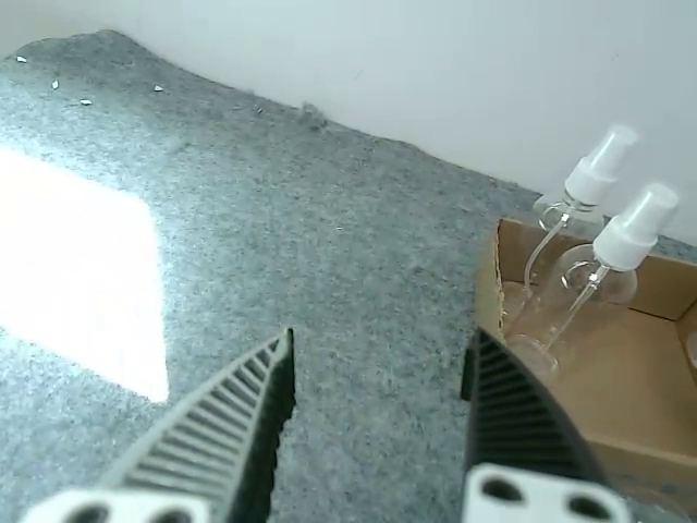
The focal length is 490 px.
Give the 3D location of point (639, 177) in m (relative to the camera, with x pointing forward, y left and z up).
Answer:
(0.443, -0.263, 0.078)

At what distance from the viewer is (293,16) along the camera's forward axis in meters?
0.465

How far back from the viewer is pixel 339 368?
0.997ft

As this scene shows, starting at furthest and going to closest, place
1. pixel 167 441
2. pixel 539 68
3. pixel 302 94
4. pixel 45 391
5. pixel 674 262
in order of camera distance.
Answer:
pixel 302 94 > pixel 539 68 > pixel 674 262 > pixel 45 391 > pixel 167 441

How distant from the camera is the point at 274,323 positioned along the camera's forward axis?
32.1cm

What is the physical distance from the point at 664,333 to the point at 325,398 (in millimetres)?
262

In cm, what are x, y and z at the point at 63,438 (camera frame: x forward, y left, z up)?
(25.2, 14.5, -8.9)

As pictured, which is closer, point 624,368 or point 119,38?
point 624,368

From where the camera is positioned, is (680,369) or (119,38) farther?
(119,38)

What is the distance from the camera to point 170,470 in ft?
0.266

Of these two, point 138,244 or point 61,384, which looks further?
point 138,244

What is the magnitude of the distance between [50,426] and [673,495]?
325mm

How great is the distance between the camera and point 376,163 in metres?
0.468

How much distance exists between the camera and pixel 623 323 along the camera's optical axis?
0.366 metres

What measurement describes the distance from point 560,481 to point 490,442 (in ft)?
0.046

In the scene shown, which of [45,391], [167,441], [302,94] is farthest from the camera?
[302,94]

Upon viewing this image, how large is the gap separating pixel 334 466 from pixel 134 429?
107 millimetres

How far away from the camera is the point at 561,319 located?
0.283 m

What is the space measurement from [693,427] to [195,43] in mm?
552

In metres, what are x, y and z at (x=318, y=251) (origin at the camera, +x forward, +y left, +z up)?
(0.374, 0.022, 0.010)

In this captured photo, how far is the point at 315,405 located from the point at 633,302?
0.254 meters

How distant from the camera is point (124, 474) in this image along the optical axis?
0.259 ft

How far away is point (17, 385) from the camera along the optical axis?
268mm
